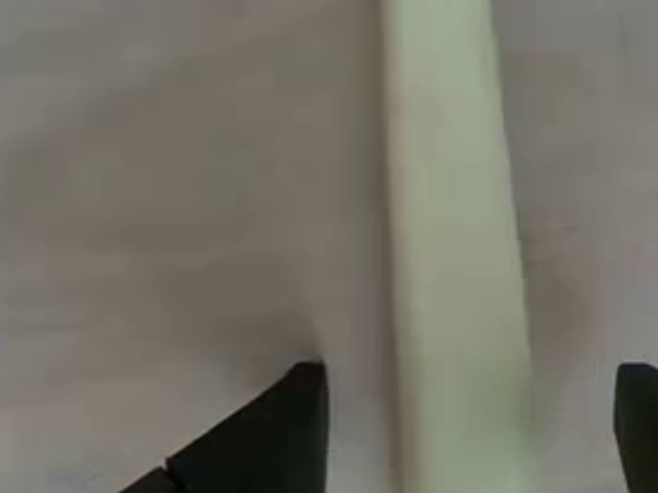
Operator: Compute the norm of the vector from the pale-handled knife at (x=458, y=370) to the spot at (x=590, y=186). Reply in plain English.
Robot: Straight-line distance, the pale-handled knife at (x=458, y=370) to the spot at (x=590, y=186): 0.029 meters.
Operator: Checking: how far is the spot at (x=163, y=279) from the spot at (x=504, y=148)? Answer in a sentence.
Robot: In the real scene, the spot at (x=163, y=279) and the spot at (x=504, y=148) are separated by 0.044 meters, point to point.
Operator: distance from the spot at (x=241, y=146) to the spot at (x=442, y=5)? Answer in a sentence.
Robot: The direct distance between the spot at (x=241, y=146) and the spot at (x=442, y=5) works out to 0.027 meters.
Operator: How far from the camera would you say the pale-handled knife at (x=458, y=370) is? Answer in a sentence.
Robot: Relative to the camera, the pale-handled knife at (x=458, y=370) sits at a depth of 0.102 meters.
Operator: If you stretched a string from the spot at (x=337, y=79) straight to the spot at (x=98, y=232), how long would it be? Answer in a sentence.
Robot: distance from the spot at (x=337, y=79) to the spot at (x=98, y=232) is roughly 0.032 meters
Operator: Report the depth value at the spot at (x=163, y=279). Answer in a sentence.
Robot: The spot at (x=163, y=279) has a depth from the camera of 0.095 meters.
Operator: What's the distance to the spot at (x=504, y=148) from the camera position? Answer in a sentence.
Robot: Relative to the camera, the spot at (x=504, y=148) sits at a depth of 0.092 meters.
